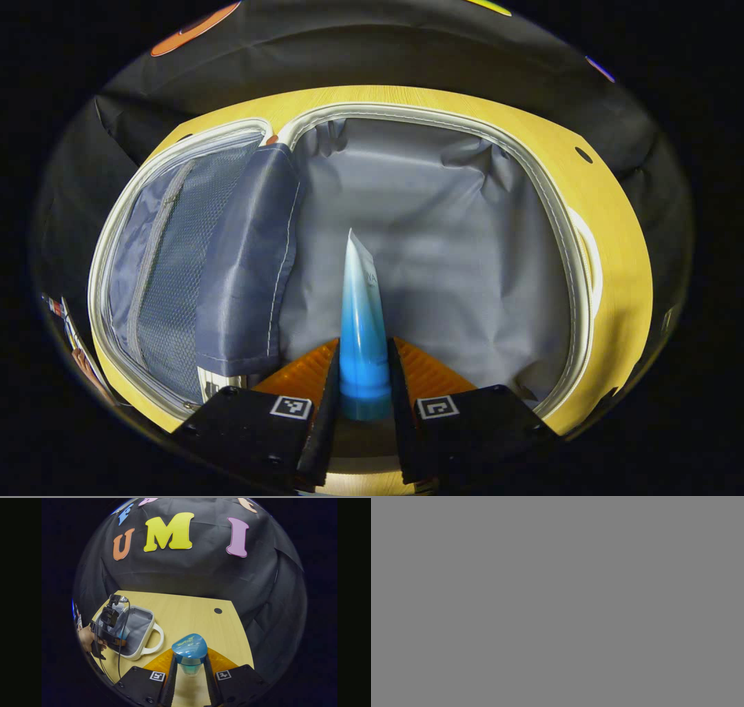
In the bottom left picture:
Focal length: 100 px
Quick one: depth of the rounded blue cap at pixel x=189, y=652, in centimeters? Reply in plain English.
The distance from the camera to the rounded blue cap at pixel x=189, y=652 is 9.6 centimeters.
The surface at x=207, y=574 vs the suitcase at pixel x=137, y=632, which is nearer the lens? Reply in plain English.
Between the surface at x=207, y=574 and the suitcase at pixel x=137, y=632, the one more in the foreground is the suitcase at pixel x=137, y=632.
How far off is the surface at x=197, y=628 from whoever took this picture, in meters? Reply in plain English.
Measured from the camera, the surface at x=197, y=628 is 0.461 meters away.
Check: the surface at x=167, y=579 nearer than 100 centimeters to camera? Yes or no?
Yes
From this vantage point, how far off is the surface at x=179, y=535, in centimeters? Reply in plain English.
The surface at x=179, y=535 is at a depth of 45.8 centimeters.
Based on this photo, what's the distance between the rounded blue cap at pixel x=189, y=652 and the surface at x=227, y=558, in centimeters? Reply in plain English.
The estimated distance from the surface at x=227, y=558 to the rounded blue cap at pixel x=189, y=652 is 60.3 centimeters.
